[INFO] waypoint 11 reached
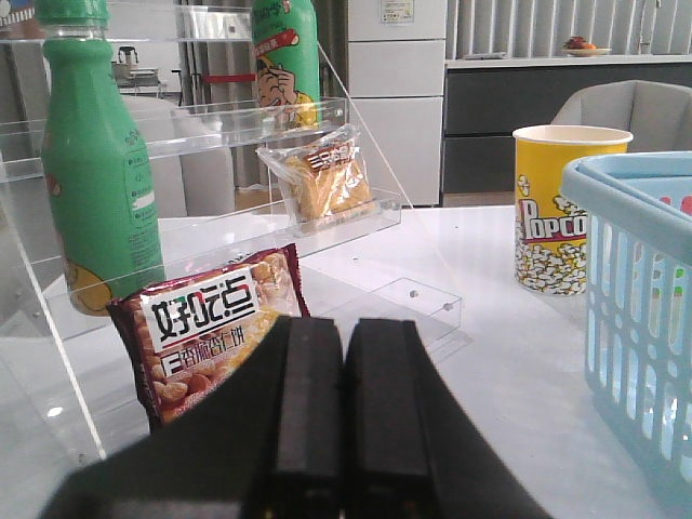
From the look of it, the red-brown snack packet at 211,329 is 35.8 cm from the camera.
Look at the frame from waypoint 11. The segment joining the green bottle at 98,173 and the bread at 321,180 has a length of 20.7 cm.
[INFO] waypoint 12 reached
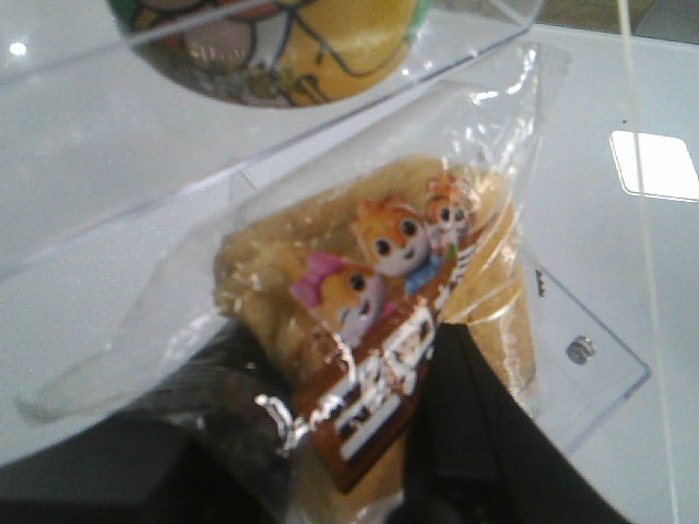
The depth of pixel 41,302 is 27.8 cm.
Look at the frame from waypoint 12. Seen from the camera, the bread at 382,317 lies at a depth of 9.6 cm.
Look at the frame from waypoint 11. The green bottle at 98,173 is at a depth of 33.7 cm.
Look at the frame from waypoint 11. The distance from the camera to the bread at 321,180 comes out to 49.5 cm.
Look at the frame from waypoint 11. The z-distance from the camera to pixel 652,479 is 34.5 cm.
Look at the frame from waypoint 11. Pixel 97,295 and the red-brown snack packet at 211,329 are 7.8 cm apart.
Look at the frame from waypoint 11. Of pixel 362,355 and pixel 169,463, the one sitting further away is pixel 362,355.
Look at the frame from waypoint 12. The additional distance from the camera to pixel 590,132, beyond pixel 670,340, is 9.3 cm.
